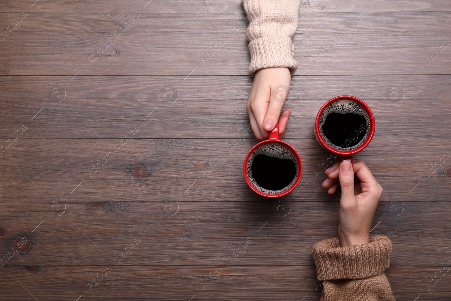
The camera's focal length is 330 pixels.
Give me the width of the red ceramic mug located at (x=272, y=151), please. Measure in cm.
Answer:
8.1 cm
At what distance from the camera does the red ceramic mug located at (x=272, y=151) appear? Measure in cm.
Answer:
47.6 cm
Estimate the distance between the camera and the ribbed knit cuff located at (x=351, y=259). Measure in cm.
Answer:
48.2 cm
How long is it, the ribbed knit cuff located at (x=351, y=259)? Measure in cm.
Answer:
11.1 cm
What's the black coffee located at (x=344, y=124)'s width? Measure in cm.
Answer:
7.3 cm
